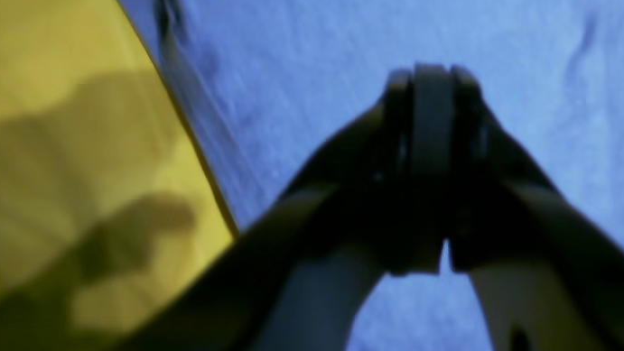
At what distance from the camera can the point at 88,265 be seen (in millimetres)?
259

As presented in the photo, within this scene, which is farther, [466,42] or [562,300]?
[466,42]

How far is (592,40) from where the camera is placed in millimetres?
371

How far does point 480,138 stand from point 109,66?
0.231 meters

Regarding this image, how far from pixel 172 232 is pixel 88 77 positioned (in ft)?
0.288

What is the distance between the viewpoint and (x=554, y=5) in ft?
1.197

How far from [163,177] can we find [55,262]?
5.7cm

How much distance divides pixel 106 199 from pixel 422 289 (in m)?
0.178

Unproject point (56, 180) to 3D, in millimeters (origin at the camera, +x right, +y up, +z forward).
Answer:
(-115, -1, 261)

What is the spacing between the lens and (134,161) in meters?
0.271

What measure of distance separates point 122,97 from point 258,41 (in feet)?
0.251

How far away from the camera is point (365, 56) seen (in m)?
0.310

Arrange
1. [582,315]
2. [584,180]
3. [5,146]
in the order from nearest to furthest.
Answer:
[582,315]
[5,146]
[584,180]

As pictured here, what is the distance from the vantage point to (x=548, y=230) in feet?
0.218

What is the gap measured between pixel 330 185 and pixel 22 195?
0.710ft

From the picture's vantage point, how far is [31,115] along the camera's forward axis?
0.857ft

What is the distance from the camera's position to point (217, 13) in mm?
289

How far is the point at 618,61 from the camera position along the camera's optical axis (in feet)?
1.236

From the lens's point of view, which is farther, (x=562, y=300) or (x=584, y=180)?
(x=584, y=180)

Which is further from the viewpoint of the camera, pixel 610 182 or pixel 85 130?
pixel 610 182

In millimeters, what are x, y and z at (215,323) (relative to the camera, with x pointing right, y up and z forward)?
(-10, -17, 62)

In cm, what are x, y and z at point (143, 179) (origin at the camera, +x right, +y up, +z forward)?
(-8.1, 0.0, 27.1)

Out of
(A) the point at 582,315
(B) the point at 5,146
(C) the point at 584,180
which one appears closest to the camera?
(A) the point at 582,315
